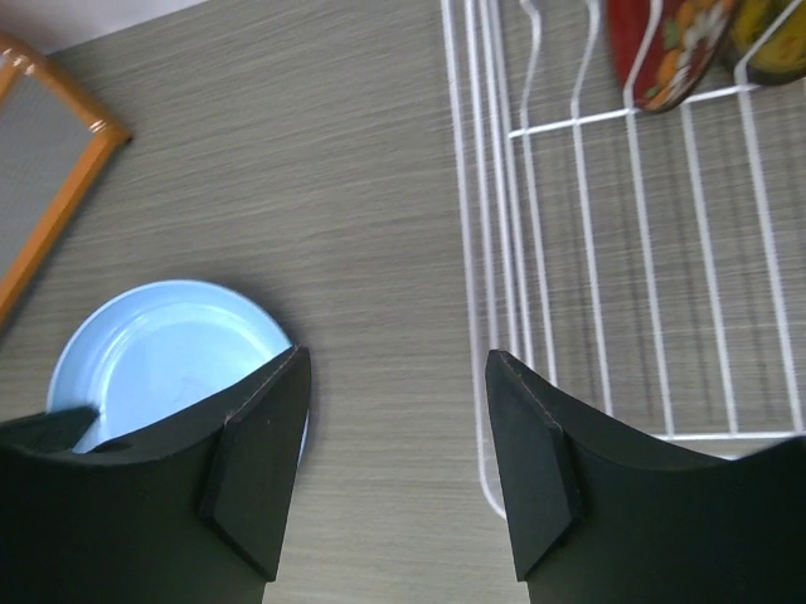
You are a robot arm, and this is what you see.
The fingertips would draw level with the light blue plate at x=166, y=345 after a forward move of 5.5 in.
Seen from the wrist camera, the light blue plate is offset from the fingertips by 7.3 in left.
